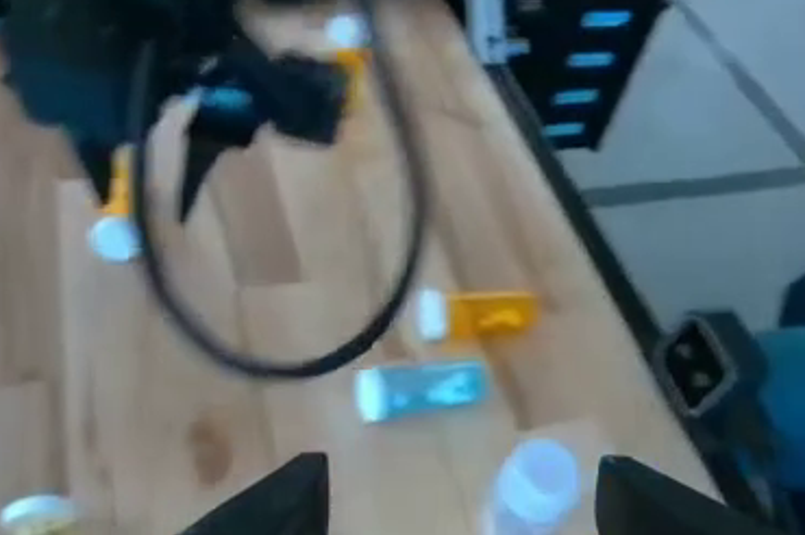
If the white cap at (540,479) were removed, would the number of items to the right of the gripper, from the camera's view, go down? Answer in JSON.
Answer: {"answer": "yes"}
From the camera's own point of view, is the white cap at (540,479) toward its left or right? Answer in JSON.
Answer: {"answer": "right"}
